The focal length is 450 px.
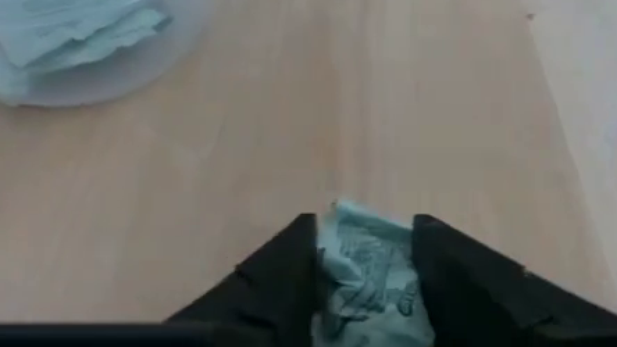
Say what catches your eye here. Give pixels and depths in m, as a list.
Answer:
- crumpled pale green-and-white packet [362, 281]: 0.090 m

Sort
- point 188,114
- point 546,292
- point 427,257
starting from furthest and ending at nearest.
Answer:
point 188,114 > point 427,257 > point 546,292

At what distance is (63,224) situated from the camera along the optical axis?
10.1cm

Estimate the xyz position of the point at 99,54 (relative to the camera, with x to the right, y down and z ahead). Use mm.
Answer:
(-56, -32, 120)

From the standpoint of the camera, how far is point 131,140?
11.5cm

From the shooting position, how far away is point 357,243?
0.096 m

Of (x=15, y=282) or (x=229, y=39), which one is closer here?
(x=15, y=282)

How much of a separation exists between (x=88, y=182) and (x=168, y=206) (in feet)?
0.067

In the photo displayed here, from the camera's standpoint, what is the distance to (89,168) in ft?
0.360

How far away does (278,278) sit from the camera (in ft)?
0.238

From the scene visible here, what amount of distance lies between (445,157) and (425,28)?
0.056m

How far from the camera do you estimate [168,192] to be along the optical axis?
0.108m

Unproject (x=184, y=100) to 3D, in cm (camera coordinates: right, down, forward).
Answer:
(-3.4, -2.0, 12.4)

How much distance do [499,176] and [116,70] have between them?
110 millimetres

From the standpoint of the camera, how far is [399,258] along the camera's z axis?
9.5 cm

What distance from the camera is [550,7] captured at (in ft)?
0.550

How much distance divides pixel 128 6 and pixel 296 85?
0.164 ft

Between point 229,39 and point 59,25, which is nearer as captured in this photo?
point 59,25
